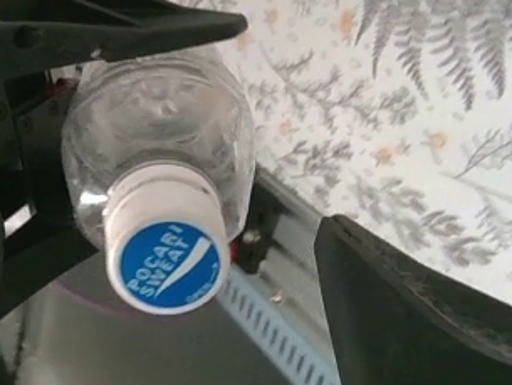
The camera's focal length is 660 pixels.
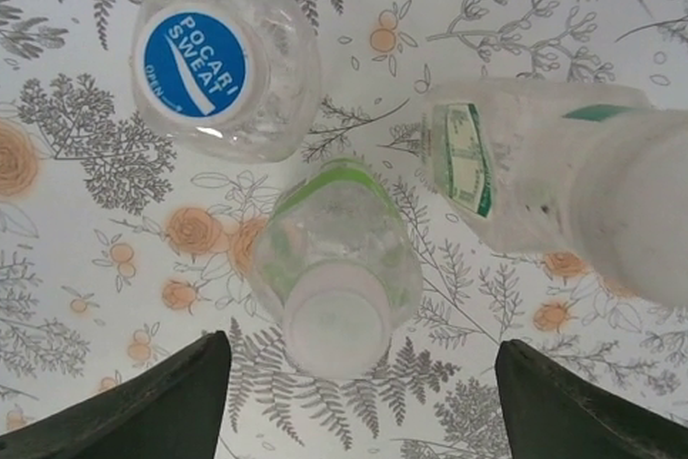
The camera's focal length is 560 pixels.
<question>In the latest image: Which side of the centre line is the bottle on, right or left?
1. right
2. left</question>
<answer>2</answer>
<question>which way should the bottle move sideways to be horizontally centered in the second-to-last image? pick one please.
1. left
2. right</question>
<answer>2</answer>
